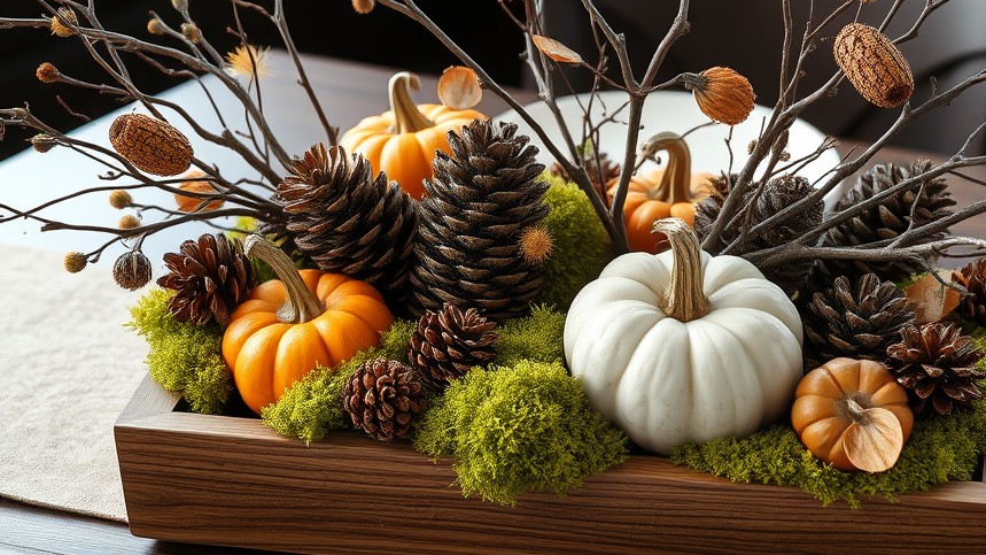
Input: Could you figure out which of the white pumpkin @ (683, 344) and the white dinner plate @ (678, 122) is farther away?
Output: white dinner plate
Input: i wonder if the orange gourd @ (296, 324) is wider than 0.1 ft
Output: Yep
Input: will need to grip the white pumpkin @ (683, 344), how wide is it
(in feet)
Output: 0.5
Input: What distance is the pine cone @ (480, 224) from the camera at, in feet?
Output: 4.3
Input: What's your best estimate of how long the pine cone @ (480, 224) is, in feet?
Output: 0.4
